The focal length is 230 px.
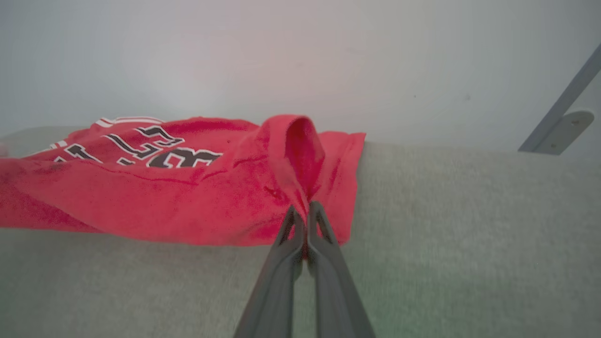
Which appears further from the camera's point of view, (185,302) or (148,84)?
(148,84)

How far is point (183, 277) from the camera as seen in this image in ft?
0.591

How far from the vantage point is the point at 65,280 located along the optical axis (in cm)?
19.6

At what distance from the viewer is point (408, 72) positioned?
0.304 metres

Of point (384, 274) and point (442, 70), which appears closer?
point (384, 274)

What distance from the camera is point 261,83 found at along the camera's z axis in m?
0.364

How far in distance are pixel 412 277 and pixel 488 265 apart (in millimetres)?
54

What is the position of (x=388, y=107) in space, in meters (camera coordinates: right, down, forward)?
(0.137, -0.094, 0.356)

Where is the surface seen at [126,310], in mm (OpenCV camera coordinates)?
(-133, 109, 172)

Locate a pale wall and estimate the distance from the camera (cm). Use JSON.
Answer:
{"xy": [301, 57], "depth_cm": 31.6}

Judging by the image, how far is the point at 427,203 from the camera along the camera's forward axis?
189 millimetres

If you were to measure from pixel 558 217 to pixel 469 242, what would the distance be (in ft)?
0.254

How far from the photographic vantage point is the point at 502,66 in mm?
273

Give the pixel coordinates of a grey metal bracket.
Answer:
(559, 131)

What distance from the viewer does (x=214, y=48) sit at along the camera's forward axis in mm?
330

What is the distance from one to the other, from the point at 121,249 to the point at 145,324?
7.6cm

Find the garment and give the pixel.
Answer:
(187, 197)

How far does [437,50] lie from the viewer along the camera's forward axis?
0.274 meters

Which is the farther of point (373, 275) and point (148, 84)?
point (148, 84)

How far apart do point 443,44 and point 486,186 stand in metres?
0.178
